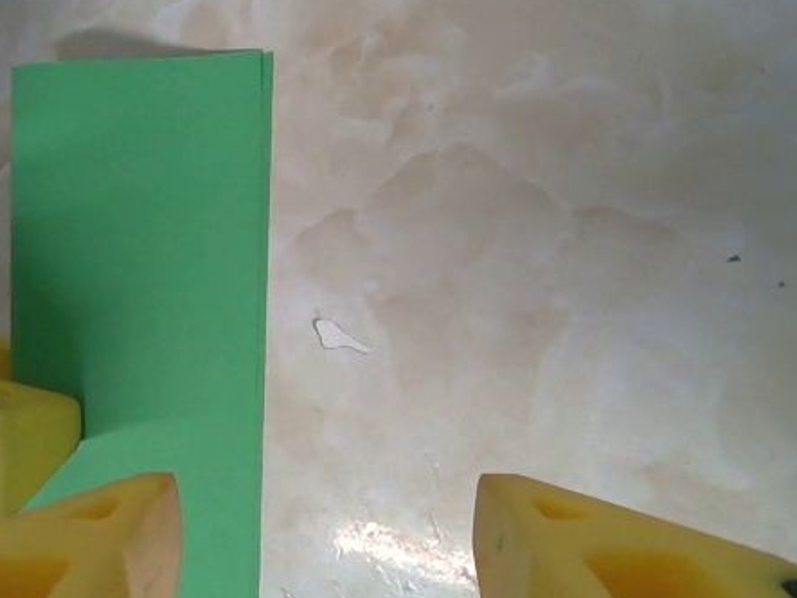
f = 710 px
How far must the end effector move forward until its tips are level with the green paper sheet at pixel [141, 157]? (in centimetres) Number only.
12
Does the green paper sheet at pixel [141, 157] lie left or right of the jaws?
left
